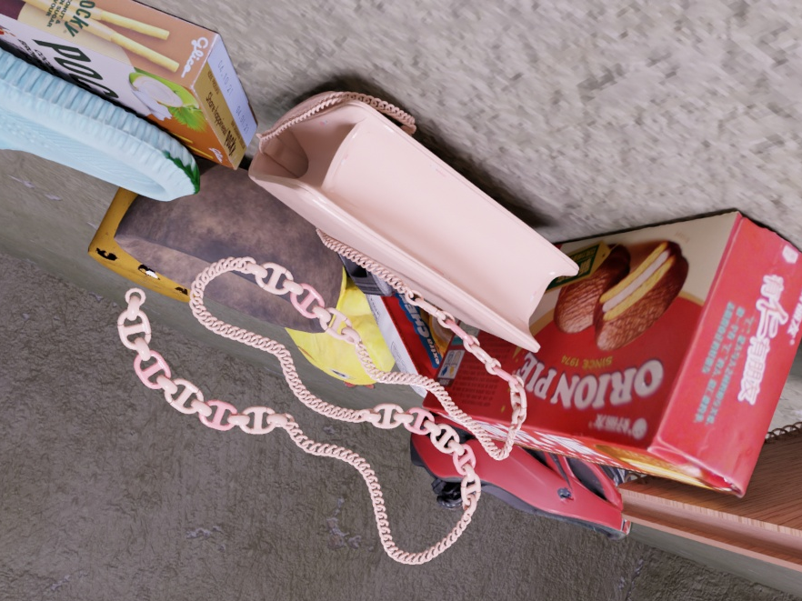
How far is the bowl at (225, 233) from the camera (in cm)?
59.8
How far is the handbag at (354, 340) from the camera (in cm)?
42.4
